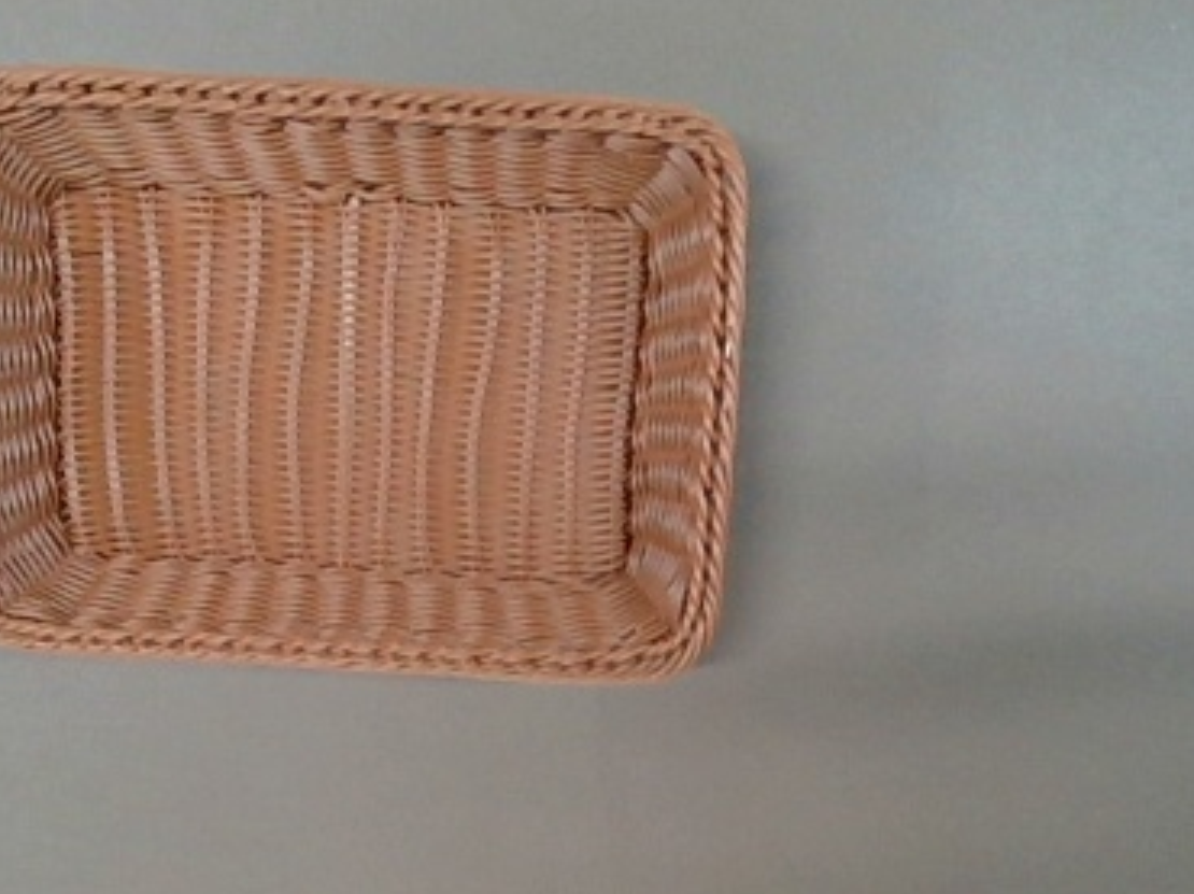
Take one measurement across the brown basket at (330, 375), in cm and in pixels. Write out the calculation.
Real size: about 24.3 cm
Opposite edges: (309, 662), (341, 88)
Size in the image = sqrt((341 - 309)^2 + (662 - 88)^2) = 575 px
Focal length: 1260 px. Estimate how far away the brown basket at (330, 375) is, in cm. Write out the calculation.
Distance = focal length * real size / size in the image = 1260 * 24.3 / 575 = 53.2 cm
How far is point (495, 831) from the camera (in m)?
0.634
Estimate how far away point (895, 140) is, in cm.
57.5
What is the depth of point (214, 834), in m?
0.634
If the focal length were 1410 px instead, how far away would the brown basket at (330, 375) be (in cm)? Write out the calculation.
Distance = focal length * real size / size in the image = 1410 * 24.3 / 575 = 59.6 cm
